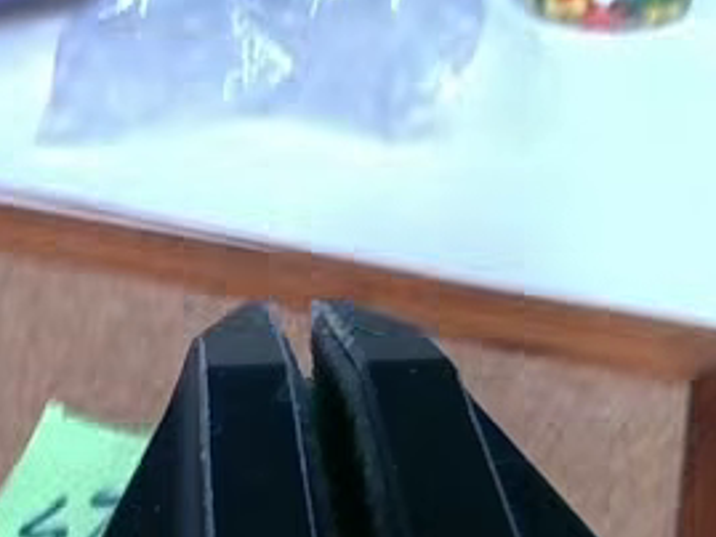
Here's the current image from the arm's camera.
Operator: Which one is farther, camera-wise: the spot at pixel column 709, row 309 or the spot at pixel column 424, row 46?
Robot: the spot at pixel column 424, row 46
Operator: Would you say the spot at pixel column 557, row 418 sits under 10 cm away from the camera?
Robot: no
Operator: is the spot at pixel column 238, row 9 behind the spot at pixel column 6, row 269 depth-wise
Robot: yes
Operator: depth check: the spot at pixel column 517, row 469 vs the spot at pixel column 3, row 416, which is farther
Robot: the spot at pixel column 3, row 416
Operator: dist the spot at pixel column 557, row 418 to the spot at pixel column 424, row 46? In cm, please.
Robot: about 17 cm
